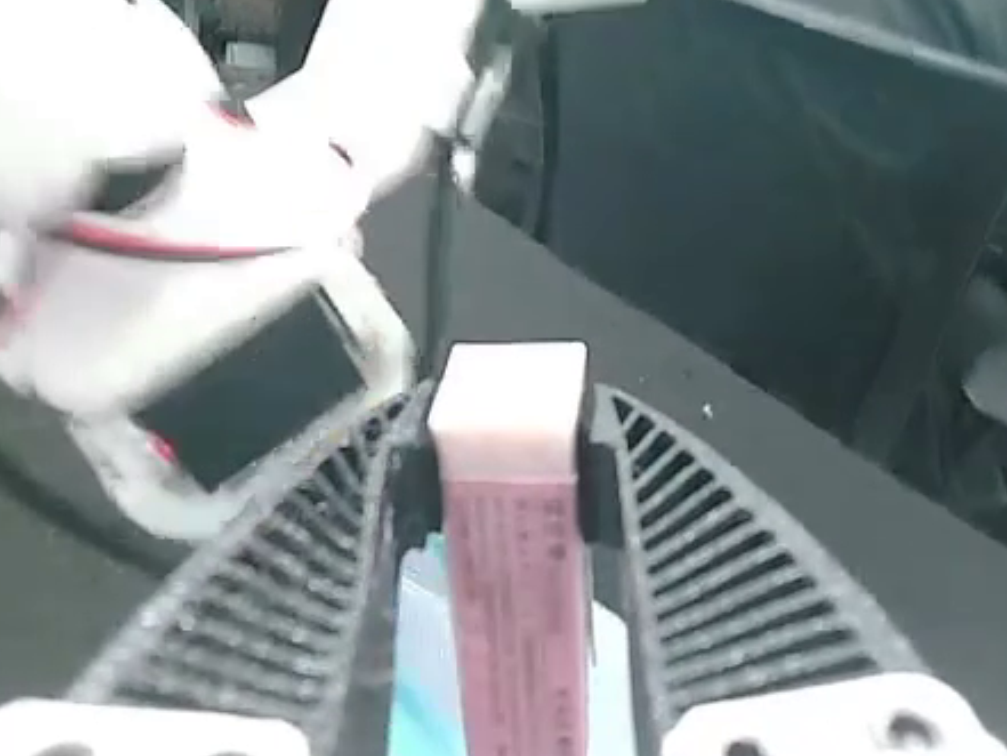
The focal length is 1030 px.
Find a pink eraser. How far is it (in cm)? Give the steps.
Position in the image: (510, 396)
Opposite edges: (448, 564), (585, 562)
Size in pixels = sqrt((585 - 448)**2 + (564 - 562)**2) = 137 px
True size ~ 1.7 cm
Depth = focal length * true size / size in pixels = 1030 * 1.7 / 137 = 12.8 cm
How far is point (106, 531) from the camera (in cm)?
36.2
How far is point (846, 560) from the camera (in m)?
0.447
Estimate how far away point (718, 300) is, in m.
0.830
